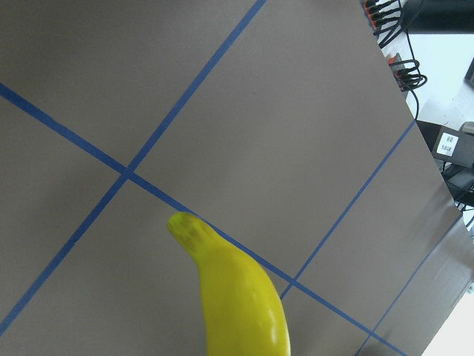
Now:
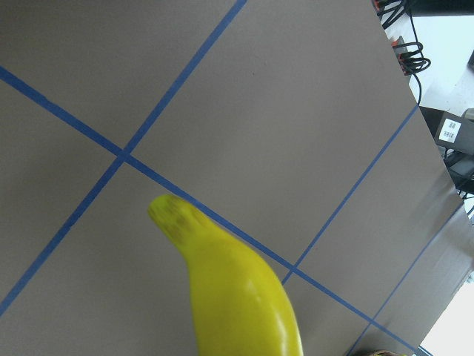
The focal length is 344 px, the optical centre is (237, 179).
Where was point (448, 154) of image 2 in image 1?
[446, 167]
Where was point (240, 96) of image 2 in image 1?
[240, 115]
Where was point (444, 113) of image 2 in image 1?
[441, 128]
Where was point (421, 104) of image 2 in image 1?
[418, 118]
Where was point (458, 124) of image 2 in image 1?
[456, 138]
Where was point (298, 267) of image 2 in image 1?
[297, 280]
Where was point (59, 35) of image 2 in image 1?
[67, 60]
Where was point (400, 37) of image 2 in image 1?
[397, 54]
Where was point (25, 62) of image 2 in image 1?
[34, 86]
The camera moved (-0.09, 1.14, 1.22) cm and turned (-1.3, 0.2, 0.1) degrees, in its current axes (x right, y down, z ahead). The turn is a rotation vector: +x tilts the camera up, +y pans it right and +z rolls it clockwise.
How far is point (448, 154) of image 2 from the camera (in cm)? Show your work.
Same point in image 1: (446, 167)
Lens distortion: small
Without the rotation = (446, 167) rotated by (1.3, -0.2, -0.1) degrees = (445, 159)
Disparity in y = 159 - 154 = 5 px, too small to triangulate
Depth by eye ≈ 96.0 cm
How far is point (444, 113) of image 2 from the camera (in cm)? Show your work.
Same point in image 1: (441, 128)
Lens distortion: small
Without the rotation = (441, 128) rotated by (1.3, -0.2, -0.1) degrees = (440, 120)
Disparity in y = 120 - 113 = 7 px, too small to triangulate
Depth by eye ≈ 80.0 cm
